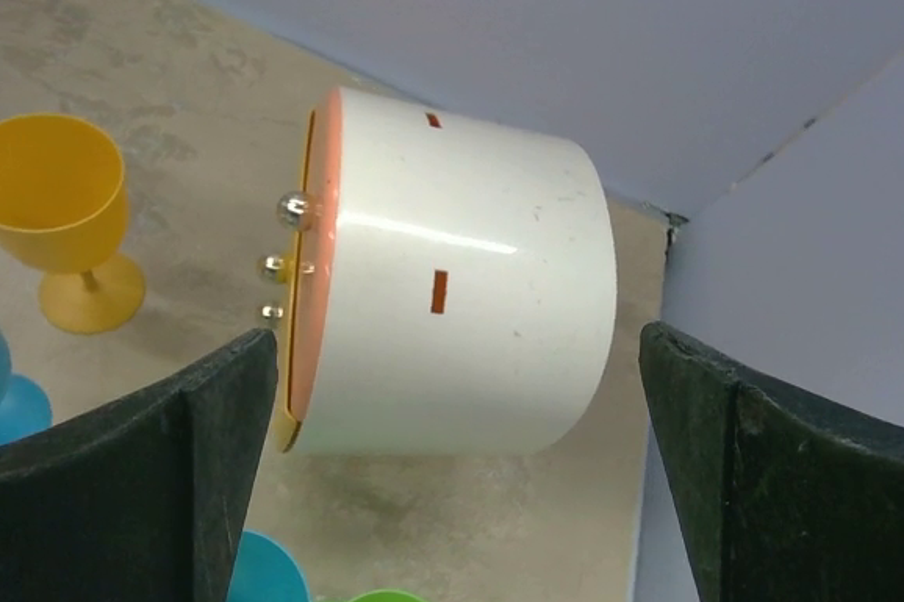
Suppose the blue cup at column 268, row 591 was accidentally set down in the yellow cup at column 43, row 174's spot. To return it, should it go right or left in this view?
right
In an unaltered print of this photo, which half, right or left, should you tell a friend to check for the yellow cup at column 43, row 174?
left
